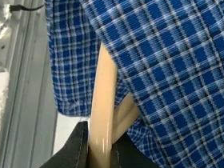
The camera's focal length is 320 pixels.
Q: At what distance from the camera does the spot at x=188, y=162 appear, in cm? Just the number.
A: 12
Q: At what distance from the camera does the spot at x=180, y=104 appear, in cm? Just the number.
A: 12
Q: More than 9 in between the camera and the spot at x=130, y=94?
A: no
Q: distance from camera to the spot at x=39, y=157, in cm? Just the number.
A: 40
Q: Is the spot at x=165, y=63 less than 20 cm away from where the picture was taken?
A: yes
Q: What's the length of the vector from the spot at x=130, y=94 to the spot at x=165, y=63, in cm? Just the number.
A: 2
